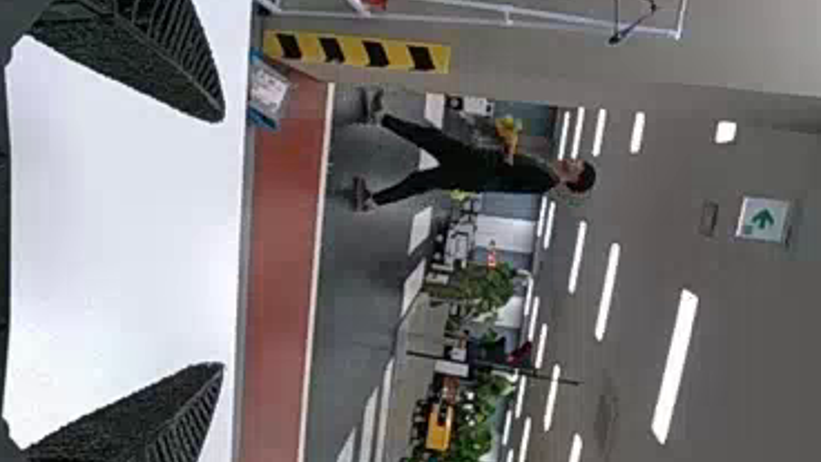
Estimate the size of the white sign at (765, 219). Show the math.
Real size: about 23.8 cm
Endpoints: (741, 216), (787, 223)
Size in the image = sqrt((787 - 741)^2 + (223 - 216)^2) = 47 px
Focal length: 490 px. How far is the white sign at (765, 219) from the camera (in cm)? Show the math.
Distance = focal length * real size / size in the image = 490 * 23.8 / 47 = 248.1 cm
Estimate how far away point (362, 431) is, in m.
5.164
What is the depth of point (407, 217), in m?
6.201
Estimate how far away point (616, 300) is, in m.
5.820
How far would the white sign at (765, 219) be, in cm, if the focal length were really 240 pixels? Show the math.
Distance = focal length * real size / size in the image = 240 * 23.8 / 47 = 121.5 cm
